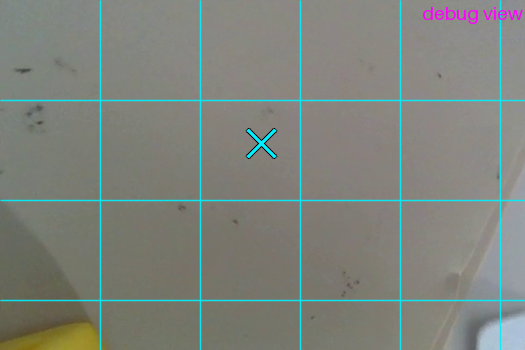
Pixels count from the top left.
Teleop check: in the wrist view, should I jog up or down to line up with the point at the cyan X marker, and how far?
up: 36 mm
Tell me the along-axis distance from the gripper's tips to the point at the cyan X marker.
roughly 29 mm
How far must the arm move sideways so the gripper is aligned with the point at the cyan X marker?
left: 12 mm
